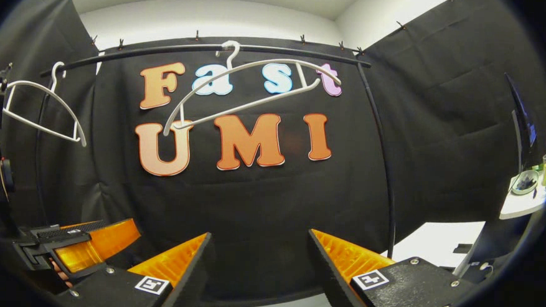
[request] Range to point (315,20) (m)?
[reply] about 2.418 m
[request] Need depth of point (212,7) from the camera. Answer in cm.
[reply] about 183.3 cm
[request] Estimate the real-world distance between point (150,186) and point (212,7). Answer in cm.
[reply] about 254.8 cm
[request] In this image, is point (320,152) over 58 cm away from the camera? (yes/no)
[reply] yes
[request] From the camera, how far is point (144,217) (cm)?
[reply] about 86.2 cm
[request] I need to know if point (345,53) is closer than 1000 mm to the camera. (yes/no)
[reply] no
